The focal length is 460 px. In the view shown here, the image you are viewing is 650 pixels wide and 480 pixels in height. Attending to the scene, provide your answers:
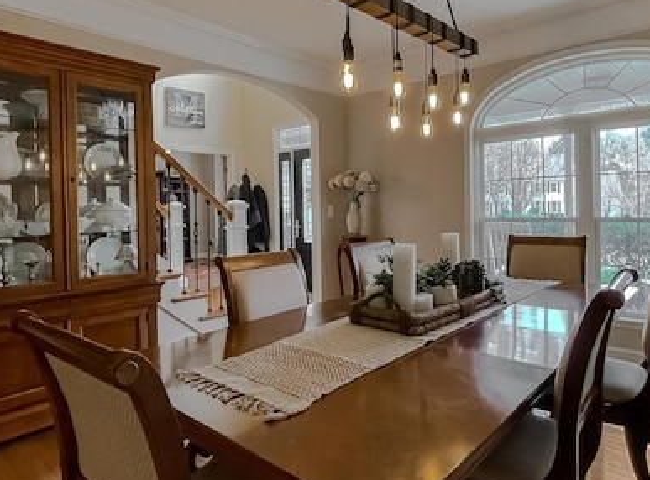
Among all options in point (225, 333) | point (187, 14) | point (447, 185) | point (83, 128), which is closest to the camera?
point (225, 333)

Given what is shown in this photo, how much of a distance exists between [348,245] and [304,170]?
381cm

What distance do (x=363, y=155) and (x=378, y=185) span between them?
0.37 metres

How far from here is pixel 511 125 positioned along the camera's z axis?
12.6 feet

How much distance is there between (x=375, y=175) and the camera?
4.60m

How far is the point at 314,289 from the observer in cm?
476

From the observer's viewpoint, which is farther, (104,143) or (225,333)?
(104,143)

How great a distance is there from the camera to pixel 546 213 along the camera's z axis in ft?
12.3

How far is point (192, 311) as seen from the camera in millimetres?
3797

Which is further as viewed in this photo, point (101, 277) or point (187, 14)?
point (187, 14)

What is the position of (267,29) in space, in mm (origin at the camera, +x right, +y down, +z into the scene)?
(-451, -1659, 3554)

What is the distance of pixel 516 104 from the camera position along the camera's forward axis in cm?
385

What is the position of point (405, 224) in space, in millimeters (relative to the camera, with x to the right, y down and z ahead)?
(763, -161, 4451)

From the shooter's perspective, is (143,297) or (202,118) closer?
(143,297)

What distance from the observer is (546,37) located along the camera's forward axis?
138 inches

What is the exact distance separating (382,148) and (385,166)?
0.19 meters

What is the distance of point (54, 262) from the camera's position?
2.47 metres

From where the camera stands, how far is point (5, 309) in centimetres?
226

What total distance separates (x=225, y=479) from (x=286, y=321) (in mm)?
774

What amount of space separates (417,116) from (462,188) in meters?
0.81

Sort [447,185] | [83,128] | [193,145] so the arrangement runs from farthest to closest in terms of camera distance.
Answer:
1. [193,145]
2. [447,185]
3. [83,128]

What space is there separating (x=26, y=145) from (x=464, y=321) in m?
2.39

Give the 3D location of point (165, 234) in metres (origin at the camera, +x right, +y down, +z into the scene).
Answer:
(-1.40, -0.06, 4.03)
